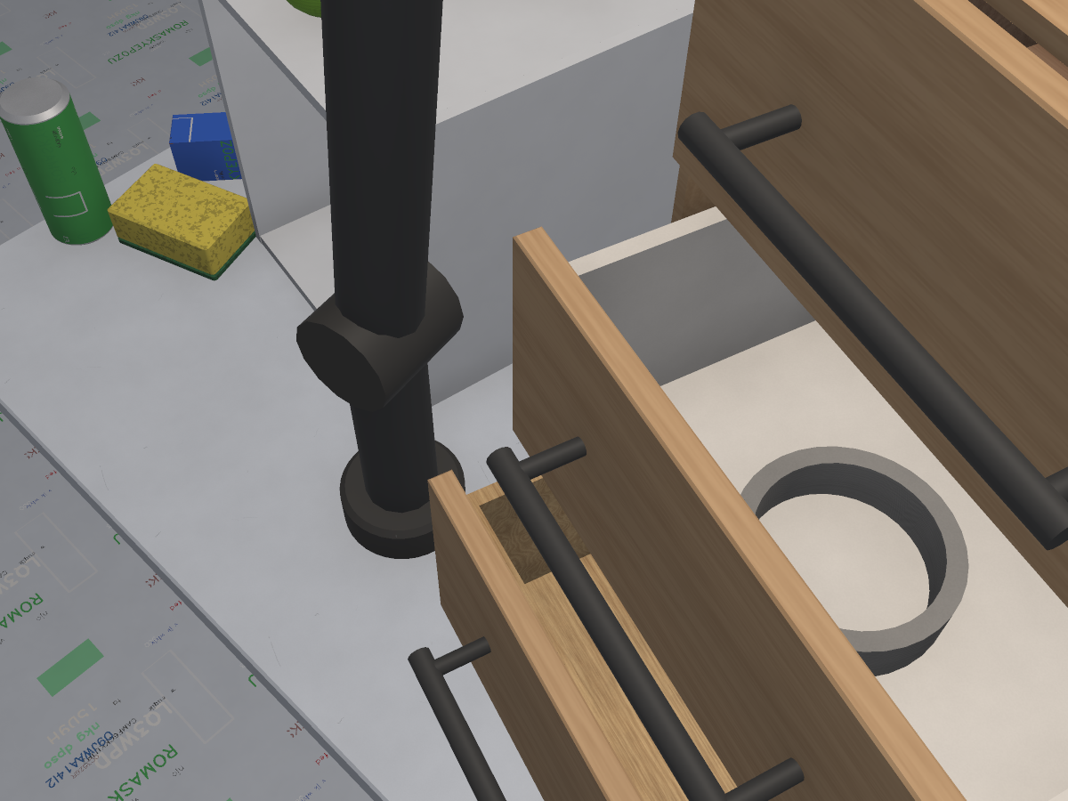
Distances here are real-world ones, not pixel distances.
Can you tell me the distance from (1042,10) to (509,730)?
16.10 inches

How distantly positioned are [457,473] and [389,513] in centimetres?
5.4

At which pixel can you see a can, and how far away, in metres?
(56, 159), 0.886 metres

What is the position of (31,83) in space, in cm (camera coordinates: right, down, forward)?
(-37.8, -23.9, 87.7)

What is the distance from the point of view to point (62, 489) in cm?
159.9

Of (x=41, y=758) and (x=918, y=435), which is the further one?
(x=41, y=758)

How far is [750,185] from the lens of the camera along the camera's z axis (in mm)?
331

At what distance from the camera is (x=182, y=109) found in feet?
6.823

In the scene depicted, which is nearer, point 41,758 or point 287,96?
point 287,96

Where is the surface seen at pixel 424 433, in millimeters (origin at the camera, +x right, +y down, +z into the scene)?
(-67, 21, 718)

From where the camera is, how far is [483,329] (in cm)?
83.9

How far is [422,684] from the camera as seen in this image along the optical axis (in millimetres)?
521

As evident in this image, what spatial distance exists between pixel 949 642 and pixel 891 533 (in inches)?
2.02

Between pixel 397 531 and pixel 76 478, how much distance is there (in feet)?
0.801

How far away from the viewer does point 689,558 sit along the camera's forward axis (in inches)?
15.16

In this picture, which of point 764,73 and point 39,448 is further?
point 39,448

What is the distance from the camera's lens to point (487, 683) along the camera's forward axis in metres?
0.575

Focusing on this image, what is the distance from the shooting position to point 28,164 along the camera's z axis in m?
0.889
